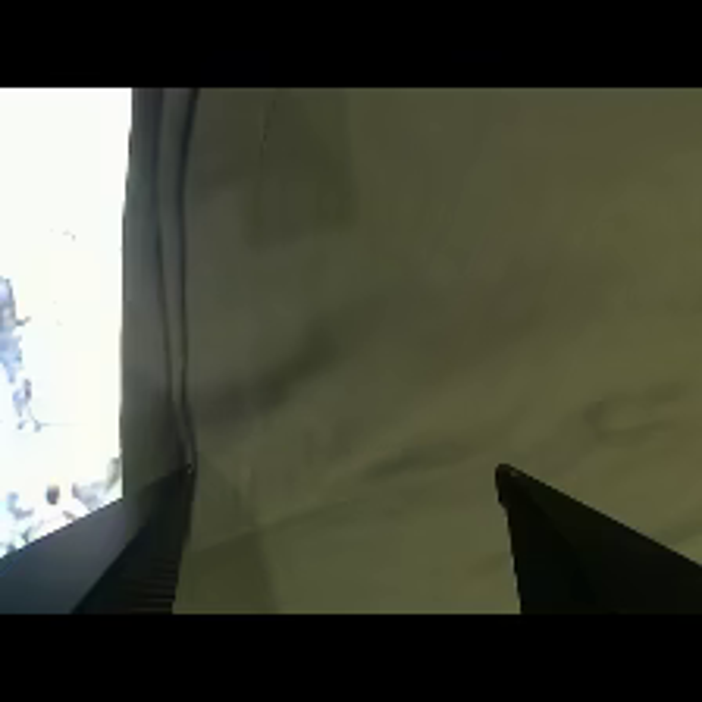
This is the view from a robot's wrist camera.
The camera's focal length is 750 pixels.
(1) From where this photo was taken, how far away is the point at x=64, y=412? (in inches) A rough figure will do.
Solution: 9 in
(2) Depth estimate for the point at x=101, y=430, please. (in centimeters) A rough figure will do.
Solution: 25 cm
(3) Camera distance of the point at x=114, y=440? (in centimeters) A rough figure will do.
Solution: 25 cm
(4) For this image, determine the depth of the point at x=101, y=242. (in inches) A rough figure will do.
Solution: 9 in
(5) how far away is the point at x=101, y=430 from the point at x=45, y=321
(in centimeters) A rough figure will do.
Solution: 4 cm
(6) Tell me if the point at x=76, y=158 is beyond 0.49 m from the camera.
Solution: no
